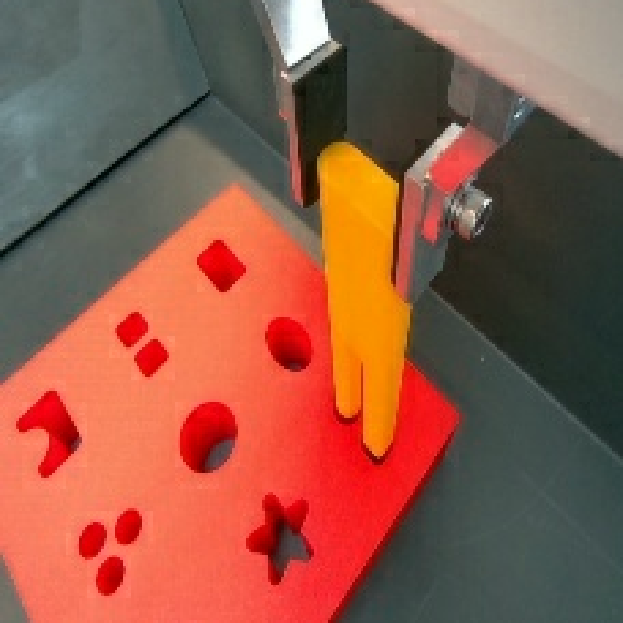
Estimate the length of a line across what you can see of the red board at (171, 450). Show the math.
Real size ≈ 23.5 cm
Opposite edges: (60, 335), (333, 619)
Size in the image = √((333 − 60)² + (619 − 335)²) = 394 px
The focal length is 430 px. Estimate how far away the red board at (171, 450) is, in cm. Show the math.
Depth = focal length × real size / size in the image = 430 × 23.5 / 394 = 25.6 cm
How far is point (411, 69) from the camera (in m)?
0.294
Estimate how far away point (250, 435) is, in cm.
27.0
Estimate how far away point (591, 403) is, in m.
0.313
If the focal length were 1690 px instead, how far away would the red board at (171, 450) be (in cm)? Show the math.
Depth = focal length × real size / size in the image = 1690 × 23.5 / 394 = 100.8 cm
